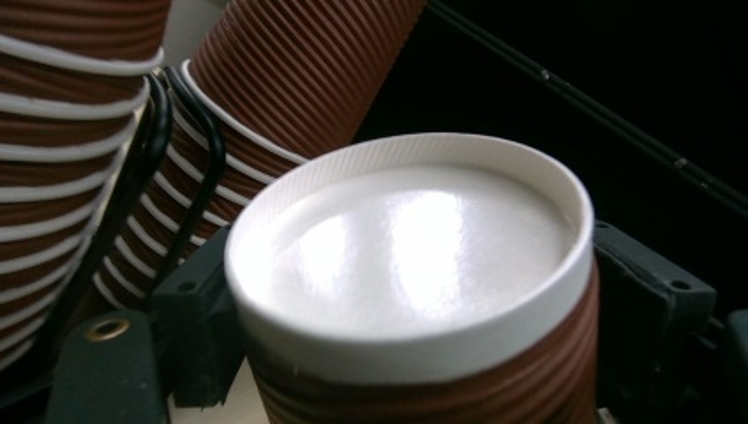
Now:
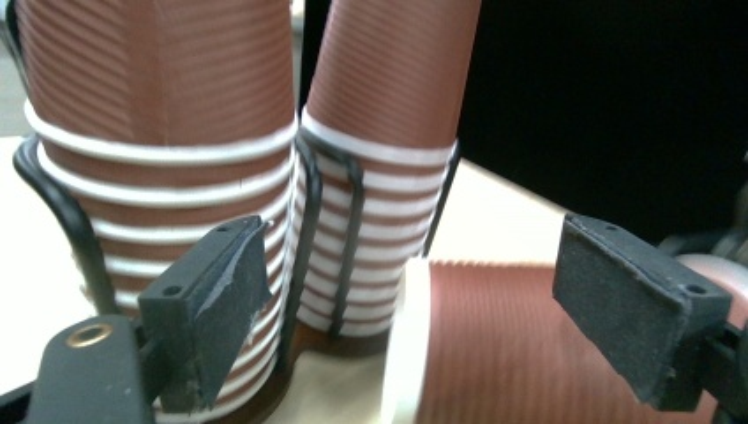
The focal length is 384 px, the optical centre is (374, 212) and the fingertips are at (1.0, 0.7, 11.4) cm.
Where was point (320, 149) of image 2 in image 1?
[185, 108]
